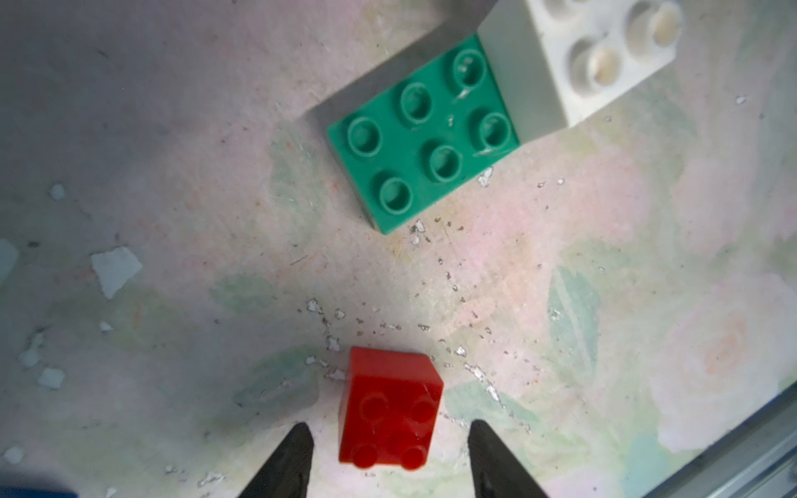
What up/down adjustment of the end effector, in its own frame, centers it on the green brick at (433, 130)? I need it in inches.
Up: 3.3 in
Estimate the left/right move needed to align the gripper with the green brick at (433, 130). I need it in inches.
Right: 0.5 in
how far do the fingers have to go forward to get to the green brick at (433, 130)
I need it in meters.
0.021 m
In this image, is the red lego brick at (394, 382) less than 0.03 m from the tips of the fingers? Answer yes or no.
Yes
